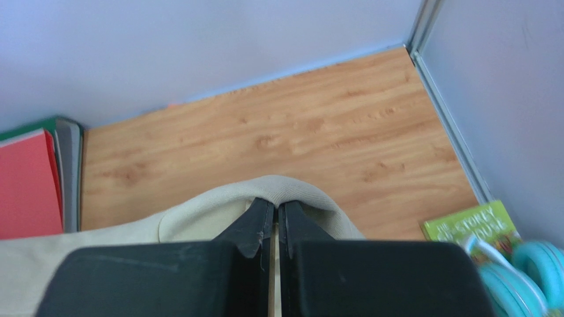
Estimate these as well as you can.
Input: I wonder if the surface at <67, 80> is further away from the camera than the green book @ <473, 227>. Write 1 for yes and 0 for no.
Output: 1
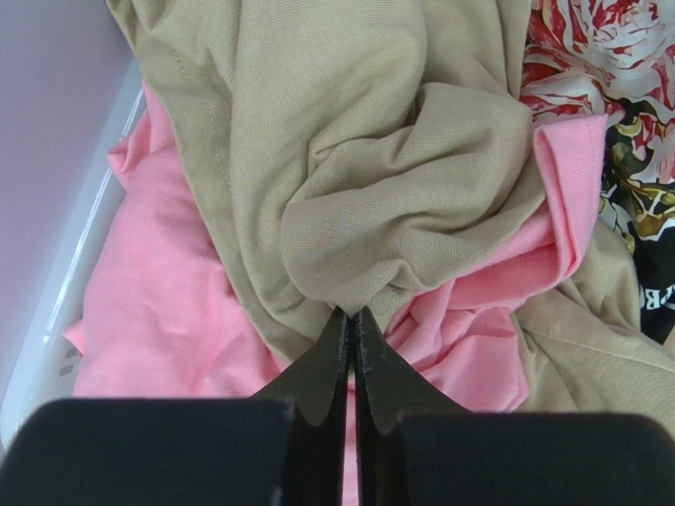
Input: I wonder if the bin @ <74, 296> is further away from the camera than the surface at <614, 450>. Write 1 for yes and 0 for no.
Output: 1
